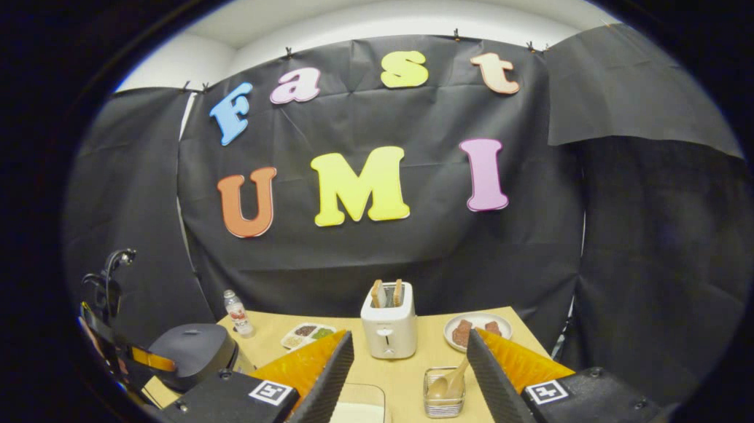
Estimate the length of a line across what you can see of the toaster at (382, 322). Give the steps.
Actual size ≈ 12.5 cm
Edge pixels: (363, 324), (415, 319)
Size in the image = √((415 - 363)² + (324 - 319)²) = 52 px
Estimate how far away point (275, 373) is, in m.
0.079
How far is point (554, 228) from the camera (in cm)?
85.5
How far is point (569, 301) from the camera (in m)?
0.893
